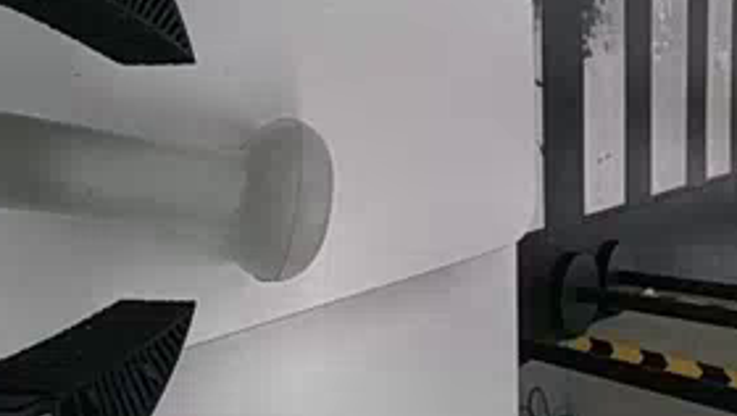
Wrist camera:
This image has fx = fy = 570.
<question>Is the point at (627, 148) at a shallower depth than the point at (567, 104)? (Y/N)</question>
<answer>N</answer>
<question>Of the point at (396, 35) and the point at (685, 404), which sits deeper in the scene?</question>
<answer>the point at (685, 404)</answer>
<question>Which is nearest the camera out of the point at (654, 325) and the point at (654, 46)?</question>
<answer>the point at (654, 325)</answer>
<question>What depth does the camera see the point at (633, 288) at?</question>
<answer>roughly 256cm</answer>
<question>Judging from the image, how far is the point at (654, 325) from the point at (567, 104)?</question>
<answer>roughly 93cm</answer>
